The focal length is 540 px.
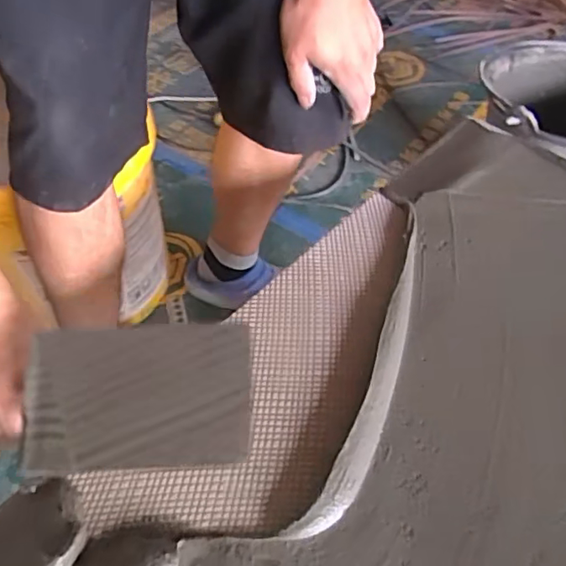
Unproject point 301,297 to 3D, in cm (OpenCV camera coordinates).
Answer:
(1.7, 1.3, 50.1)

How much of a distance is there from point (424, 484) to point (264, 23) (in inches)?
16.43

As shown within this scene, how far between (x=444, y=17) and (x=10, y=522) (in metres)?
1.602

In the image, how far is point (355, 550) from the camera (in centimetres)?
37.4

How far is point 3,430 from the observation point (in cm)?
44.6

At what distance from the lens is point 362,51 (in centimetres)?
50.3

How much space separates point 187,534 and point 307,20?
421 millimetres

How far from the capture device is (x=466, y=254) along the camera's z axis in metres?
0.530

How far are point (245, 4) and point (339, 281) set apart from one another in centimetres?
27.6

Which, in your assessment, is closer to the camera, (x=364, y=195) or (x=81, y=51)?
(x=81, y=51)

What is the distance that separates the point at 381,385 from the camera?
44.0 cm

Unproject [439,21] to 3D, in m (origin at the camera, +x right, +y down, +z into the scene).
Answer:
(0.454, -0.759, 1.521)

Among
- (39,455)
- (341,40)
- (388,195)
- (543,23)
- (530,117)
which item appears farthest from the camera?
(543,23)

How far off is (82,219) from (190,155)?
64.5 cm

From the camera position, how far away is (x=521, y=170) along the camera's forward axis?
1.959 feet

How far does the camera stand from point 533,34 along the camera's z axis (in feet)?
4.769

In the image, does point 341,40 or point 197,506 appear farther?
point 341,40

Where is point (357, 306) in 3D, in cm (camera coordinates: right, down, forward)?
(6.7, 2.0, 49.5)

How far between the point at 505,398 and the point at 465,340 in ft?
0.185

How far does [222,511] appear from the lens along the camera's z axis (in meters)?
0.392

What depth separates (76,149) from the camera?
1.536ft

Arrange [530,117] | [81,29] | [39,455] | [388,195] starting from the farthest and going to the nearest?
[530,117]
[388,195]
[81,29]
[39,455]

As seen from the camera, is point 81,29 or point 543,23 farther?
point 543,23
